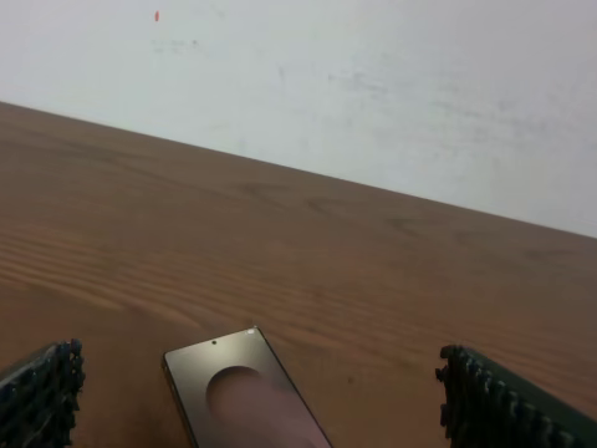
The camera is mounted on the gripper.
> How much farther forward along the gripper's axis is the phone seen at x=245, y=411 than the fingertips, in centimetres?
10.9 cm.
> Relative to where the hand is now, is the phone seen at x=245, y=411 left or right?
Left.
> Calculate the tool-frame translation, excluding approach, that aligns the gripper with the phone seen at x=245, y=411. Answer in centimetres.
Left 1.6 cm; down 14.9 cm.
